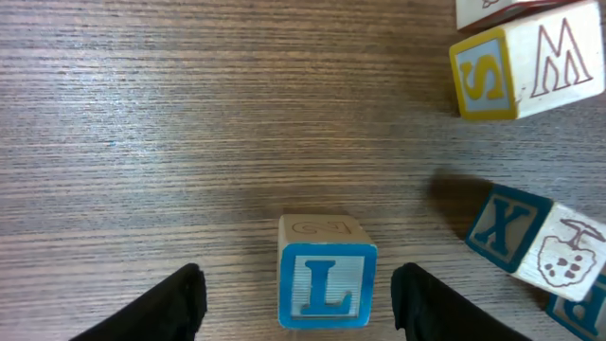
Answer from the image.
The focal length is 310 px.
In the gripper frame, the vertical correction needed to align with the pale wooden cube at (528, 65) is 6.0 cm up.
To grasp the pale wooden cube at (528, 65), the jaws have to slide right.
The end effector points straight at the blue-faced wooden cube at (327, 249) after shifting 0.8 cm to the right and 0.7 cm up.
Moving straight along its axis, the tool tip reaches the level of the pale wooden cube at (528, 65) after 2.8 cm.
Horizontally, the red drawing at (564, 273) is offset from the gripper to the right.
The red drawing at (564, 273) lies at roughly 10.8 cm from the camera.
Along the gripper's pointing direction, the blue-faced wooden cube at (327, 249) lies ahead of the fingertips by 0.6 cm.
